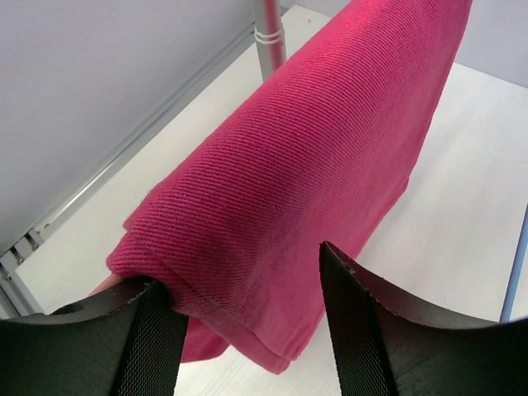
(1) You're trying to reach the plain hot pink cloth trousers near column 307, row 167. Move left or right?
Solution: right
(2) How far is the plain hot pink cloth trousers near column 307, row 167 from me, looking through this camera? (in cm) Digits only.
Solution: 13.2
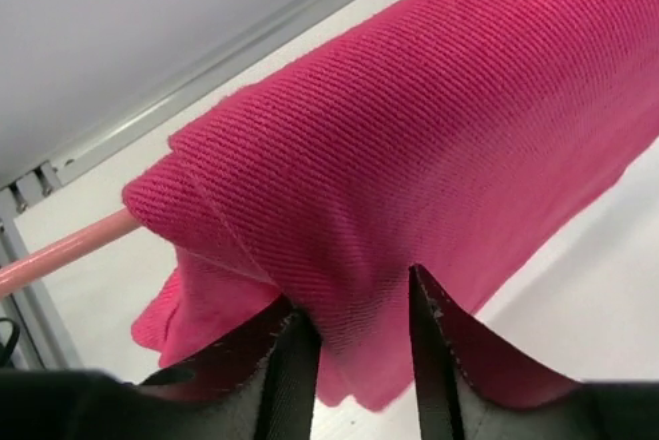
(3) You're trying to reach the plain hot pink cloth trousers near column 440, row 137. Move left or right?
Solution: right
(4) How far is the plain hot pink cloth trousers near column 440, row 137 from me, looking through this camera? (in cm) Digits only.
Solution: 12.1
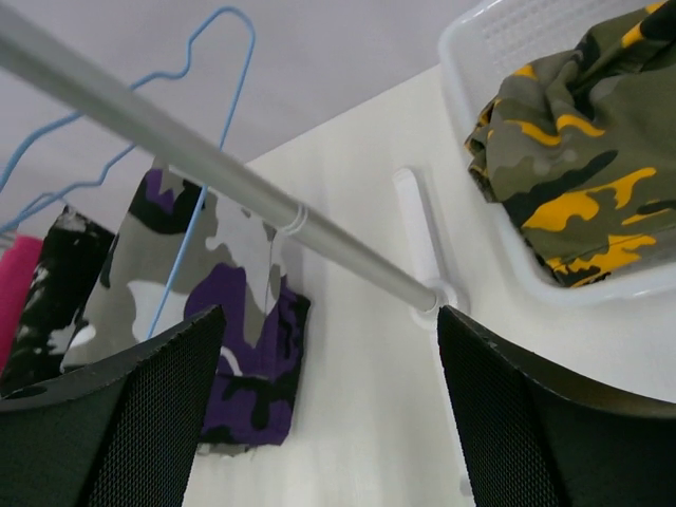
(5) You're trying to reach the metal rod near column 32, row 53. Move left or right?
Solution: left
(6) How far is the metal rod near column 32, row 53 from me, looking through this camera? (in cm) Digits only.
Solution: 14.2
